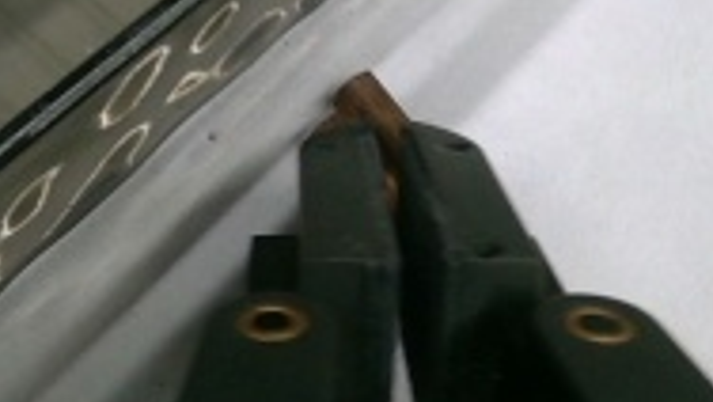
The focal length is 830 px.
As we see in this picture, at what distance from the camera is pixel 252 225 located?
0.372 feet

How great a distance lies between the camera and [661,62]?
0.450 feet

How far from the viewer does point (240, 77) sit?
12.2 centimetres

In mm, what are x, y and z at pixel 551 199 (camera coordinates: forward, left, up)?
(124, -29, 0)

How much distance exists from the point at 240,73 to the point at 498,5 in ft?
0.147

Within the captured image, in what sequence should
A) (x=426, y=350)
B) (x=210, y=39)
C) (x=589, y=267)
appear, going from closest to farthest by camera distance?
(x=426, y=350), (x=210, y=39), (x=589, y=267)

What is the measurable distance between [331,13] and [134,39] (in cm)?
4.9

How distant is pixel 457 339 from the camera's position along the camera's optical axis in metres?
0.073

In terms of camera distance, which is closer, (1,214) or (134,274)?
(1,214)

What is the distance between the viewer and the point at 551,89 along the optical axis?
0.430 feet

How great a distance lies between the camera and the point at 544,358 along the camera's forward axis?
0.066 meters

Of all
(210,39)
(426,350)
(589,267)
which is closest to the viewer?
(426,350)

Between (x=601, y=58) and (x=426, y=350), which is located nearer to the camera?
(x=426, y=350)

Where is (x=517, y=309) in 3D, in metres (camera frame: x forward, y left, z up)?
(0.073, -0.014, -0.009)

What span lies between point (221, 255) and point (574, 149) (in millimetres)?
56

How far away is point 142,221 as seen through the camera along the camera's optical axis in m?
0.111

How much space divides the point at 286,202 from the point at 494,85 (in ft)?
0.128

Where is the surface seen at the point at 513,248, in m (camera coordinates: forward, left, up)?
(0.074, -0.014, -0.004)

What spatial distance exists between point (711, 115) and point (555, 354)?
86 millimetres

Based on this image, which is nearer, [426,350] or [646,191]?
[426,350]

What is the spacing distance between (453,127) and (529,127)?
1.2cm

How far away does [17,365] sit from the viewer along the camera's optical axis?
101 millimetres

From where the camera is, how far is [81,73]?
8.3 centimetres
